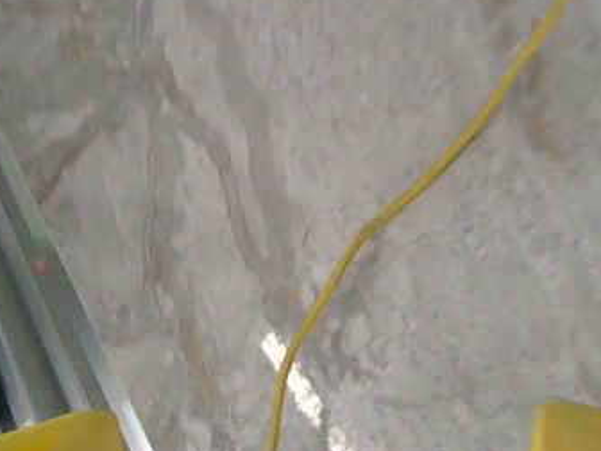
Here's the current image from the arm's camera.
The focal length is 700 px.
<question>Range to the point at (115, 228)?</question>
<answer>27.5 cm.</answer>
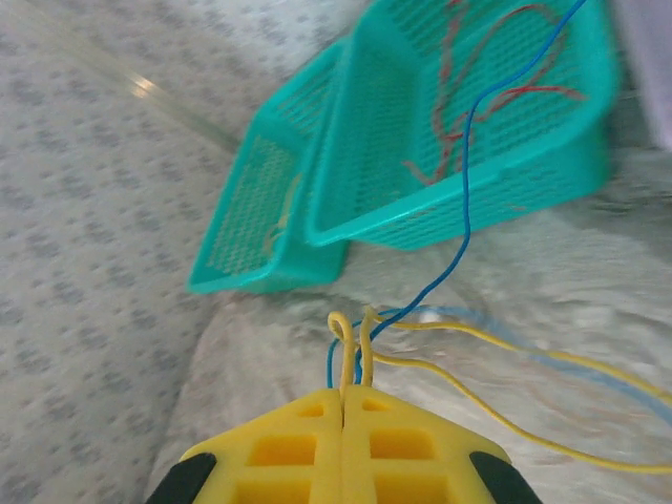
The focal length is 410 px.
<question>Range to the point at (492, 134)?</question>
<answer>39.7 cm.</answer>
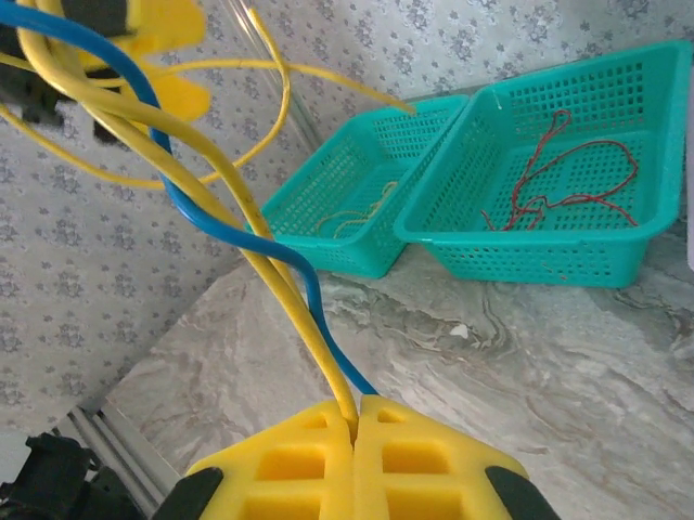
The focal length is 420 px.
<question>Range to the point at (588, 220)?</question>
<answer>49.2 cm.</answer>
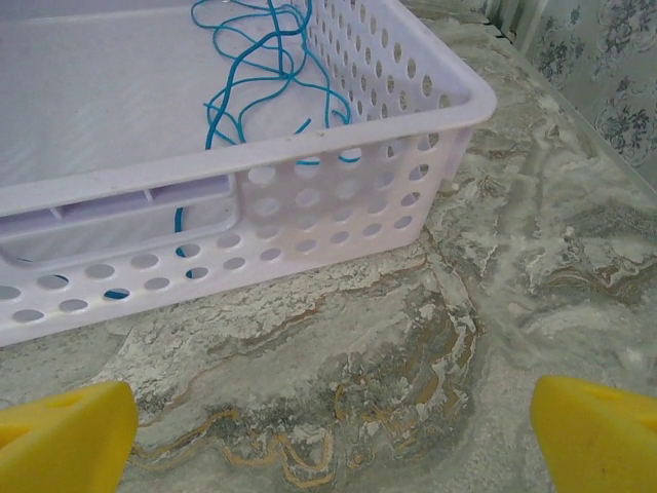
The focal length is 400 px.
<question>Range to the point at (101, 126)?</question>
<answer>24.5 cm.</answer>
